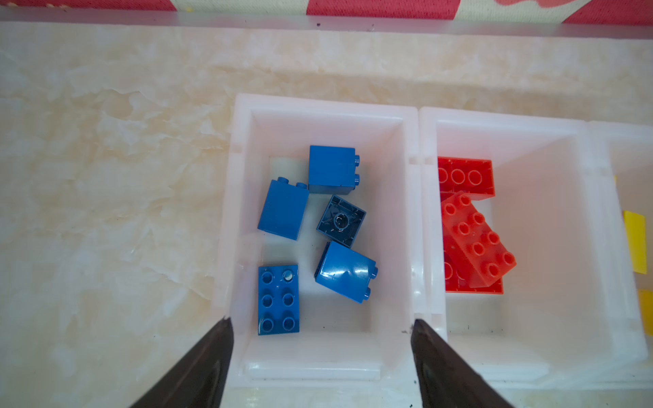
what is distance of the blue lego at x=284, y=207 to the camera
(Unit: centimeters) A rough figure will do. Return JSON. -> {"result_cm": 18}
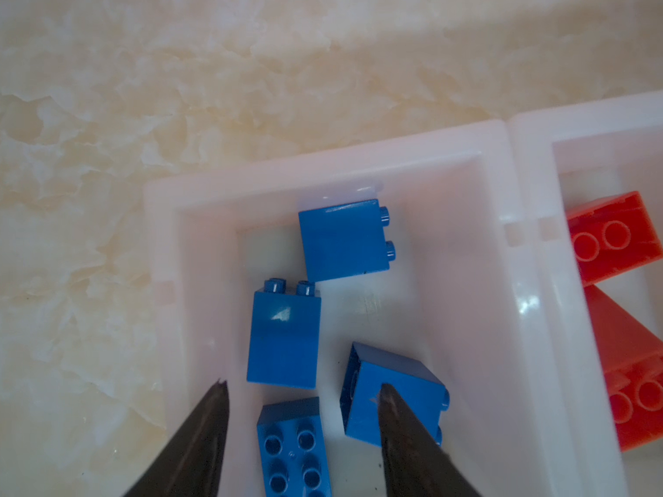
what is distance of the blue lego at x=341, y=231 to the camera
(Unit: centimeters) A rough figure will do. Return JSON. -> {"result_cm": 13}
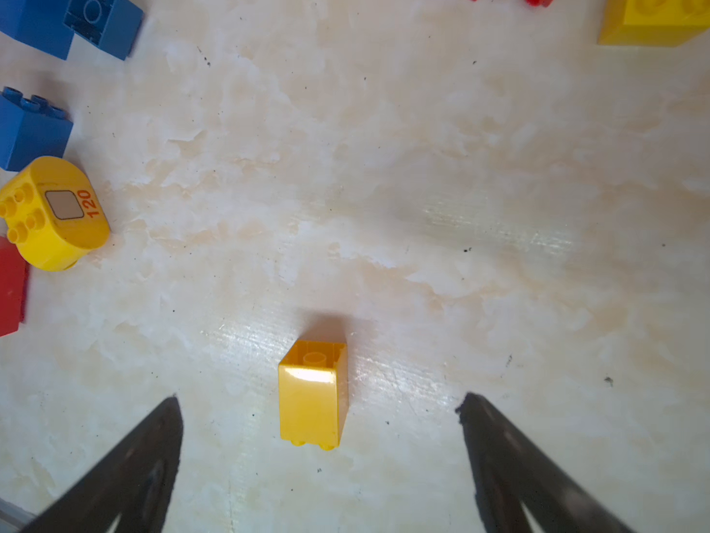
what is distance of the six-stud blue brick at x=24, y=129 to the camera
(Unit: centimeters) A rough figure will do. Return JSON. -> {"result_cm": 21}
